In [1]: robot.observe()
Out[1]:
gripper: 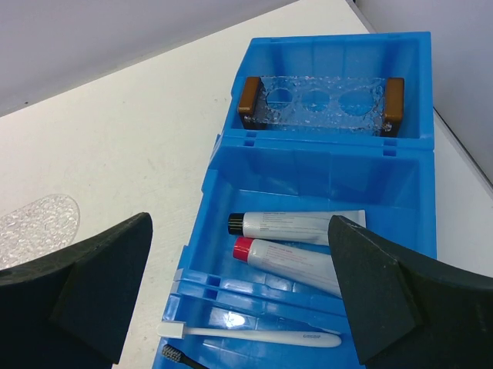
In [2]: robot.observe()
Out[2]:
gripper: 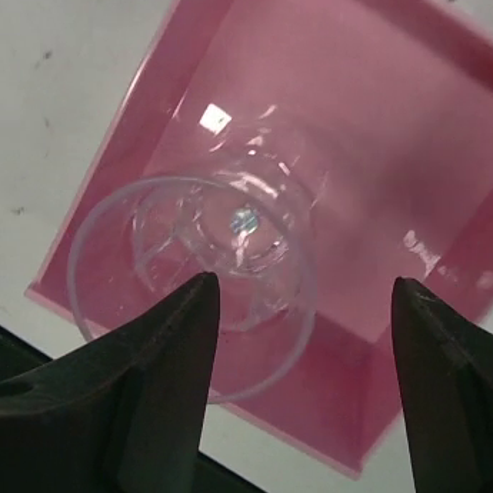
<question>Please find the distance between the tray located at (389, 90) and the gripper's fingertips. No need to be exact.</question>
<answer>13 cm</answer>
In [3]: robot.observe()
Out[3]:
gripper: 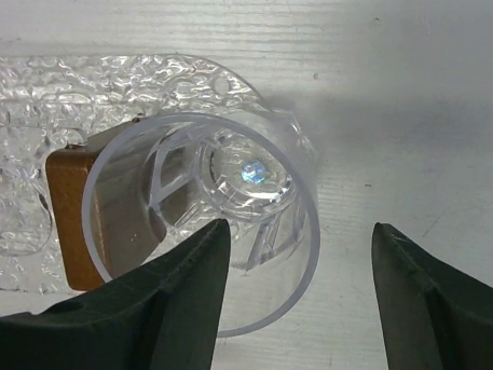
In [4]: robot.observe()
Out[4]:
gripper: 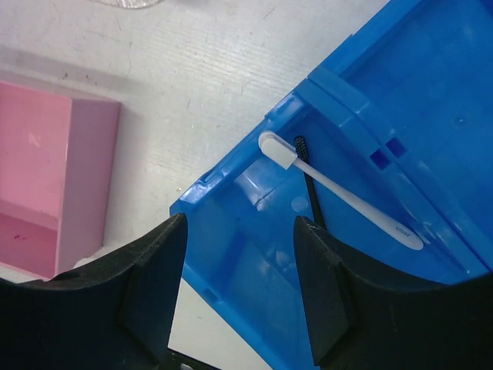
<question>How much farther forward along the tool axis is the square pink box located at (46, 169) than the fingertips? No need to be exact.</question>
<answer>14 cm</answer>
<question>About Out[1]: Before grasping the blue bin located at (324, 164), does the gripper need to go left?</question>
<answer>No</answer>
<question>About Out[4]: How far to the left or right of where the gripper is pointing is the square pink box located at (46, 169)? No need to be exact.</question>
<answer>21 cm to the left</answer>
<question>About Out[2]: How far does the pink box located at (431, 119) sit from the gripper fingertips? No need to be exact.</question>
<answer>13 cm</answer>
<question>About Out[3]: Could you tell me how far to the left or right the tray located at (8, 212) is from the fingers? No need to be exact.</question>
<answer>18 cm to the left</answer>
